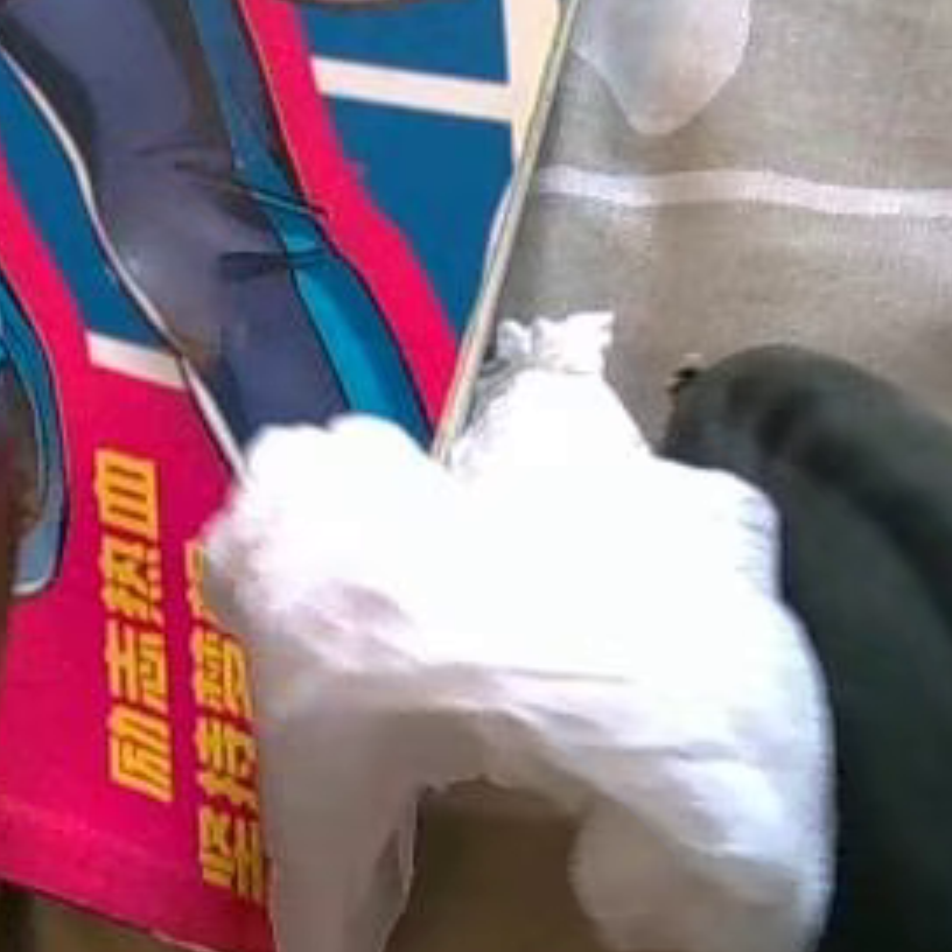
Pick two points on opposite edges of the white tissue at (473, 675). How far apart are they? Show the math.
Real span ≈ 3.4 cm
Edges: (257, 713), (795, 619)
Apparent span = √((795 - 257)² + (713 - 619)²) = 546 px
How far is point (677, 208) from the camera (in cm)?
11.9
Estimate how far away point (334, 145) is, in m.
0.114
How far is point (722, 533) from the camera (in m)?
0.086
